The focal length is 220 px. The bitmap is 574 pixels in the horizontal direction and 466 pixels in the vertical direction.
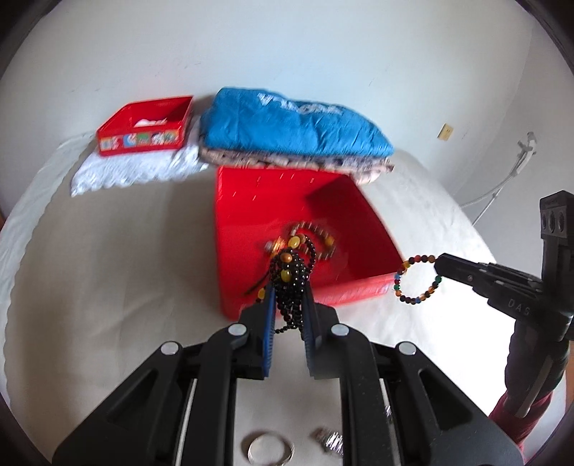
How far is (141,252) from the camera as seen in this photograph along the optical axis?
273 mm

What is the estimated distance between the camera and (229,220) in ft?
1.16

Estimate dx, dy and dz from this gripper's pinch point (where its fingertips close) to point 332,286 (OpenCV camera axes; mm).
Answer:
(49, 21, 105)

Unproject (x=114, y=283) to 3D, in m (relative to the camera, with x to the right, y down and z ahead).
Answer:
(-0.240, 0.066, 0.230)

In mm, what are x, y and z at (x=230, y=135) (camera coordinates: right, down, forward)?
(-118, -204, 404)

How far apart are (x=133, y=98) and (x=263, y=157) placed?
0.51 meters

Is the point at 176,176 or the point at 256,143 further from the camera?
the point at 256,143

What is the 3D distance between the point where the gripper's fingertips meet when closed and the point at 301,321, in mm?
20

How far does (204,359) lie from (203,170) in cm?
43.5

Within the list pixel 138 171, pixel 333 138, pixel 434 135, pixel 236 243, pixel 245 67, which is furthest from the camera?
pixel 434 135

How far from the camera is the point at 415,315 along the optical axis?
30.8 cm

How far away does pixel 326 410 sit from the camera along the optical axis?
195mm

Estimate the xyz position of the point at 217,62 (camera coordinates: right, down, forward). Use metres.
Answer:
(-0.206, -0.510, 0.473)

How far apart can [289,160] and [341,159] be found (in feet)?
0.41

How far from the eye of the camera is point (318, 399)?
0.20m

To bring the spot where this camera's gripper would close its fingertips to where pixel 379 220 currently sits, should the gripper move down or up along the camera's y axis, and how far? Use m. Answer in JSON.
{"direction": "up", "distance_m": 0.060}

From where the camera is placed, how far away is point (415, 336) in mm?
281

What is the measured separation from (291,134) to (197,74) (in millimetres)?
387

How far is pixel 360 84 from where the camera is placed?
0.61 m

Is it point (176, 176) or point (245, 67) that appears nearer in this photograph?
point (176, 176)

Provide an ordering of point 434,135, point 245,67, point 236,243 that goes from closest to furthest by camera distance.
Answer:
point 236,243 < point 245,67 < point 434,135

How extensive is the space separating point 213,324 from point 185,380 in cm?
19.1

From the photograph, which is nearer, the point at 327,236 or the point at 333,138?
the point at 327,236

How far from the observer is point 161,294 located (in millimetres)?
245

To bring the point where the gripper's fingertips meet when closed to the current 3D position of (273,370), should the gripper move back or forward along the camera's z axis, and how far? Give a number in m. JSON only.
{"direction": "forward", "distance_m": 0.089}

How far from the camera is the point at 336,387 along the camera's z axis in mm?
217

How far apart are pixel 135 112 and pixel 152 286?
60.0cm
